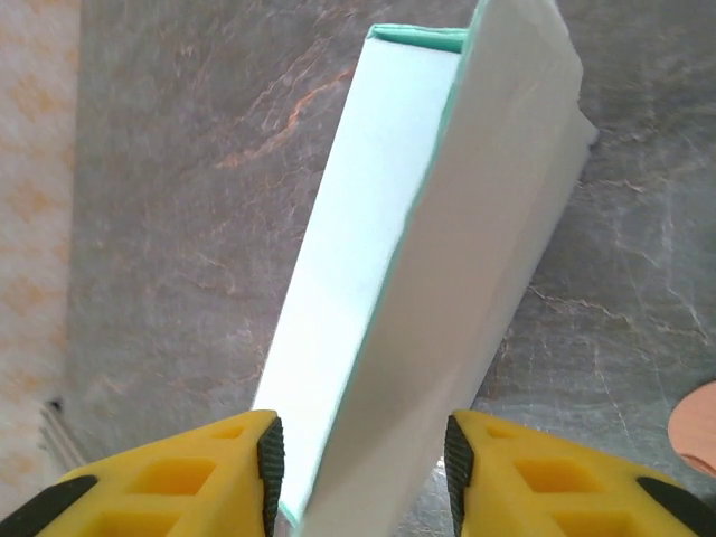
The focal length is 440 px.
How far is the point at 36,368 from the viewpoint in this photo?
67.4cm

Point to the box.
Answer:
[448,225]

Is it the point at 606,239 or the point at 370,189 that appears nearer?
the point at 370,189

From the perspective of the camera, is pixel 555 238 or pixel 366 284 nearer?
pixel 366 284

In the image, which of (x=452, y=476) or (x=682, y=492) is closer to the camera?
(x=682, y=492)

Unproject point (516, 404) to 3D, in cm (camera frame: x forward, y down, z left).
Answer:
(20.0, 6.4, -7.0)

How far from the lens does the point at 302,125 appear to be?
29.0 centimetres

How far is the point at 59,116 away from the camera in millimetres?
628

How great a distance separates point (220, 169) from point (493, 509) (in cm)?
34.0

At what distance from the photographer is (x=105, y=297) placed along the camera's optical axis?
0.52m

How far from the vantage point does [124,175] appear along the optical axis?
0.48 meters

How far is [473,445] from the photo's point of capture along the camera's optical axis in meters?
0.07

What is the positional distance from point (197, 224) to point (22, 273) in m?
0.44

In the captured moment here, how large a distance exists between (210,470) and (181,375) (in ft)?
1.22

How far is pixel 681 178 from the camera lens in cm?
15.8

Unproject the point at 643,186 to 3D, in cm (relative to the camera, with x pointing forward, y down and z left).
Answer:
(16.6, -3.0, -10.8)

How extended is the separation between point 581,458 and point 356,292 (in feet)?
0.21

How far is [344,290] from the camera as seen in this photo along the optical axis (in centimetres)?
12.1
